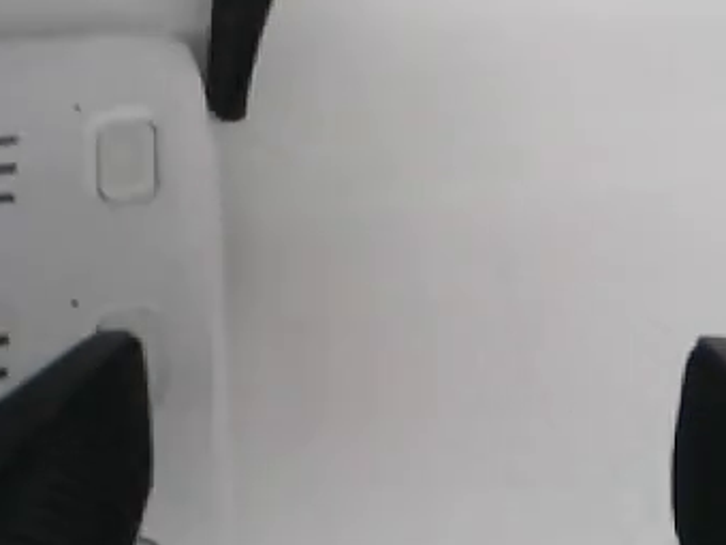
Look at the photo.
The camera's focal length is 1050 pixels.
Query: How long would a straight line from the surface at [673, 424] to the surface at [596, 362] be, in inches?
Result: Around 4.7 in.
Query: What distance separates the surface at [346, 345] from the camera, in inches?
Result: Close to 9.0 in.
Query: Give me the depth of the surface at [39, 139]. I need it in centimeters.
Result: 21.1 cm from the camera.
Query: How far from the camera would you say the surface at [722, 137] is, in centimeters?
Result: Estimated at 24.4 cm.
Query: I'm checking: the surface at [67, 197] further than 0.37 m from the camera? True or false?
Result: false
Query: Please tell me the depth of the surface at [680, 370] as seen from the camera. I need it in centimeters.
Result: Depth: 10.7 cm.
